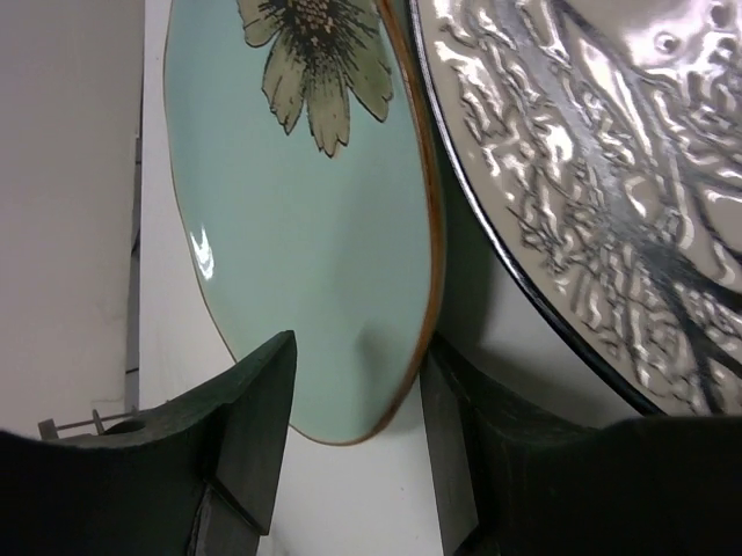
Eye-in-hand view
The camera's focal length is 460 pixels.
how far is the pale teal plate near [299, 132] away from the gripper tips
Estimated at 7.9cm.
